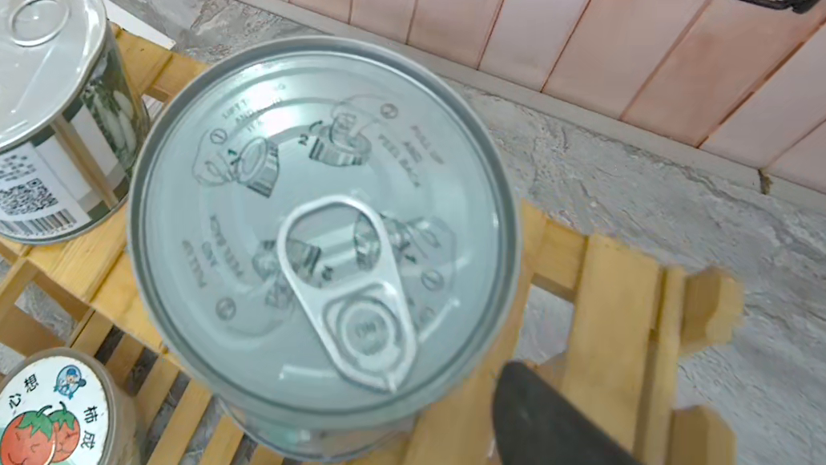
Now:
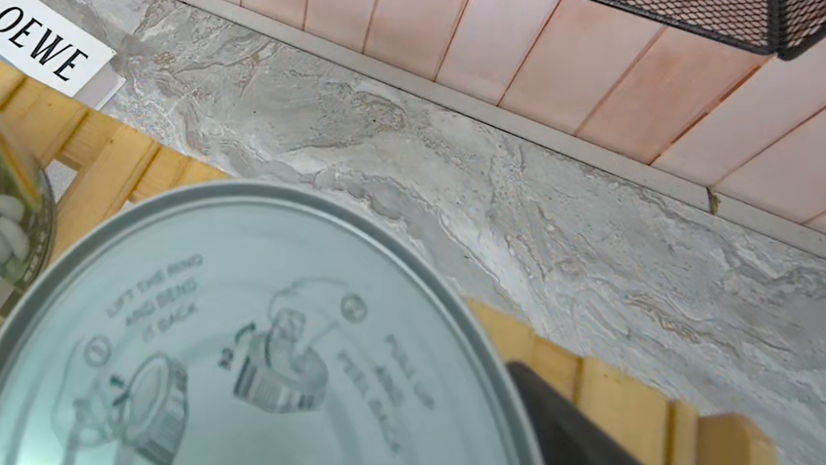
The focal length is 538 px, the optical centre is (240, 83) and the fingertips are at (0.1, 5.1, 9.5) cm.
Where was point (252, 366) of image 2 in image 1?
[321, 143]
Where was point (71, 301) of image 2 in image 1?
[199, 110]
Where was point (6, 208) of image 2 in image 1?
[124, 104]
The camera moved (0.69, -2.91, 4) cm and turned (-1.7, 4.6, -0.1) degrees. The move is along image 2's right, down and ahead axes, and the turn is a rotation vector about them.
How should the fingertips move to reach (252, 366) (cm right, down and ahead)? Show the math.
Same point in image 1: (321, 143)
Lens distortion: small
Corrected for the turn = (321, 143) rotated by (1.7, -4.6, 0.1) degrees = (277, 127)
Disparity in y = 127 - 366 = -239 px
Pixels from centre = 127 - 83 = 44 px
Depth = (focal length * move down - pixels from centre * move ahead) / disparity = (538 * (-2.91) - 44 * 4) / (-239) = (-1565.58 - 176) / (-239) = -1741.58 / (-239) = 7.3 cm
Right of the camera ≈ 0.2 cm
Down from the camera ≈ 3.6 cm
Offset = (right, down, depth) - fingertips = (0.2, 3.6, 7.3) - (0.1, 5.1, 9.5) = (0.1, -1.5, -2.2) cm
Would the fingertips close on that exact spot? no
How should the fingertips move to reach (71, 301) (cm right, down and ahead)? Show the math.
Same point in image 1: (199, 110)
Lens distortion: small
Corrected for the turn = (199, 110) rotated by (1.7, -4.6, 0.1) degrees = (155, 94)
Disparity in y = 94 - 301 = -207 px
Pixels from centre = 94 - 83 = 11 px
Depth = (focal length * move down - pixels from centre * move ahead) / disparity = (538 * (-2.91) - 11 * 4) / (-207) = (-1565.58 - 44) / (-207) = -1609.58 / (-207) = 7.8 cm
Right of the camera ≈ -2.4 cm
Down from the camera ≈ 2.9 cm
Offset = (right, down, depth) - fingertips = (-2.4, 2.9, 7.8) - (0.1, 5.1, 9.5) = (-2.5, -2.2, -1.7) cm
Would the fingertips close on that exact spot? no
